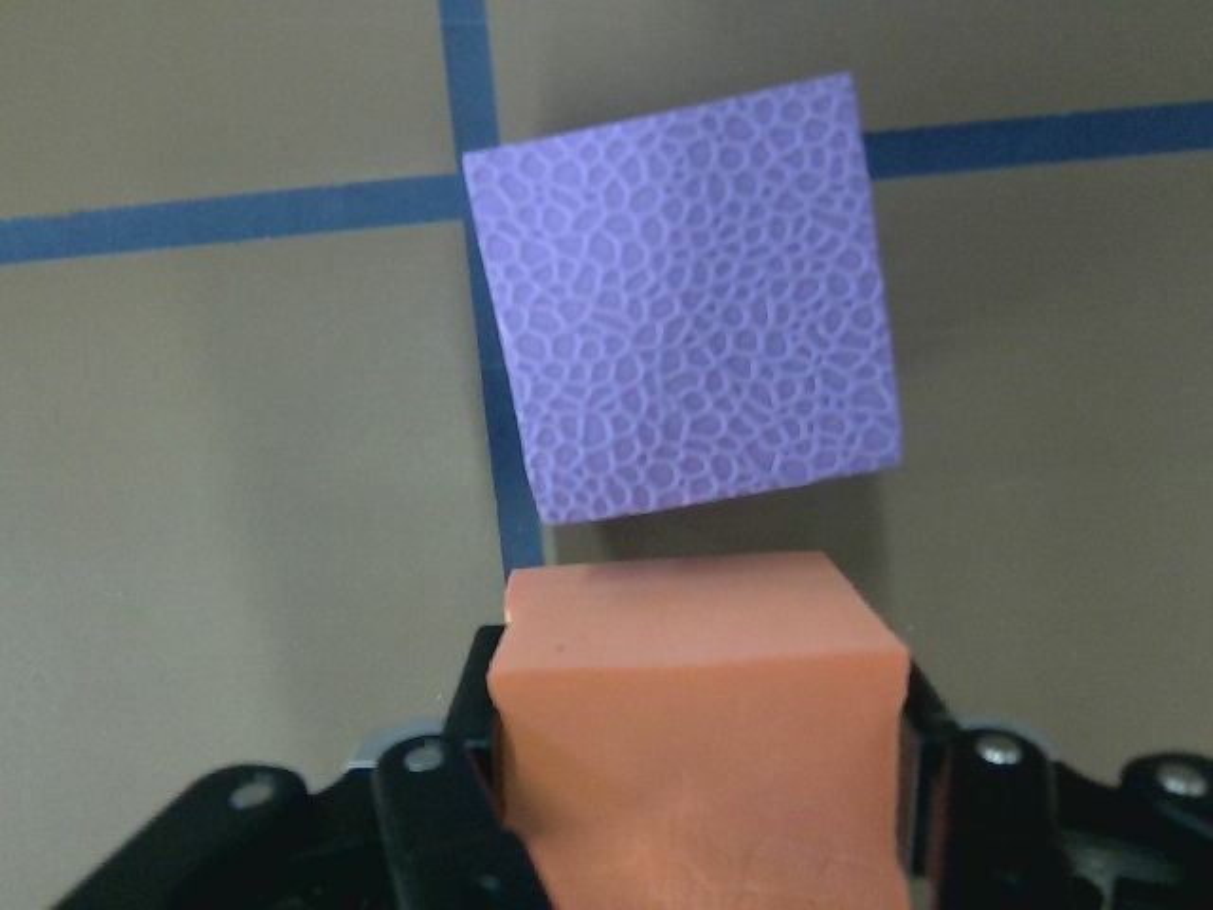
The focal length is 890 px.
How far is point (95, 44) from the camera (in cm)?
19.1
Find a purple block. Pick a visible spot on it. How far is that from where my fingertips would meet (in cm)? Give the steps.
Where the fingertips would meet: at (685, 667), depth: about 15.9 cm
Purple block: at (687, 323), depth: about 13.6 cm
Forward = object depth - fingertip depth = 13.6 - 15.9 = -2.3 cm
Right of the fingertips: about -0.1 cm
Down from the fingertips: about -5.9 cm
Straight-line distance = sqrt(forward^2 + right^2 + down^2) = sqrt((-2.3)^2 + (-0.1)^2 + (-5.9)^2) = 6.3 cm
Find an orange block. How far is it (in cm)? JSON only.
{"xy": [692, 740], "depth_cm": 12.8}
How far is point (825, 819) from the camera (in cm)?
13.0
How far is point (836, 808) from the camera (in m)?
0.130
